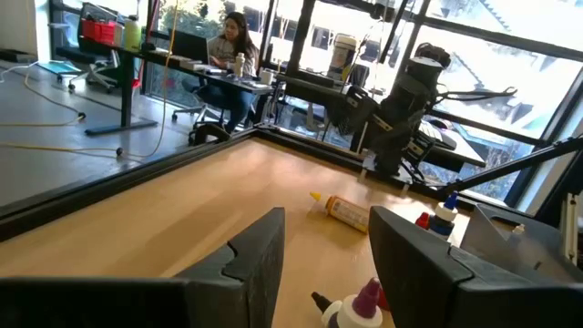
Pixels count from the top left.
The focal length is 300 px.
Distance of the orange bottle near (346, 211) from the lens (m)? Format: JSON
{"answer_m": 0.486}
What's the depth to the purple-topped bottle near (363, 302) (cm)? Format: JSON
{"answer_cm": 18.4}
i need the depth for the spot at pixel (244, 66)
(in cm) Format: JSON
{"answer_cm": 236.3}
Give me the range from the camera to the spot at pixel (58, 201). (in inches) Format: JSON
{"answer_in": 13.3}
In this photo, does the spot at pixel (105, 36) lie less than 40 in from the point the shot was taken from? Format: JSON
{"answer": false}
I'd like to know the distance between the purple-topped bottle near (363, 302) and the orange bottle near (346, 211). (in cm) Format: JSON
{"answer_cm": 30.5}
